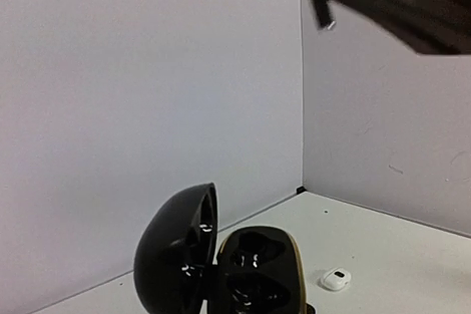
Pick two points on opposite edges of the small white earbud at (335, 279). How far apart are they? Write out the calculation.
Physical size ≈ 5.2 cm
Endpoints: (324, 289), (346, 270)
Size in the image = √((346 − 324)² + (289 − 270)²) = 29 px
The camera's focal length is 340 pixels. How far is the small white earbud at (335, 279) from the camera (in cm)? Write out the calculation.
Distance from the camera = focal length × physical size ÷ size in the image = 340 × 5.2 ÷ 29 = 61.0 cm
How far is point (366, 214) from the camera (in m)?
0.861
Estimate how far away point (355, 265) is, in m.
0.643
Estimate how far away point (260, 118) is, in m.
0.868
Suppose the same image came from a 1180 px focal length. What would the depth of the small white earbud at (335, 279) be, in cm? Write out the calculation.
Distance from the camera = focal length × physical size ÷ size in the image = 1180 × 5.2 ÷ 29 = 211.6 cm
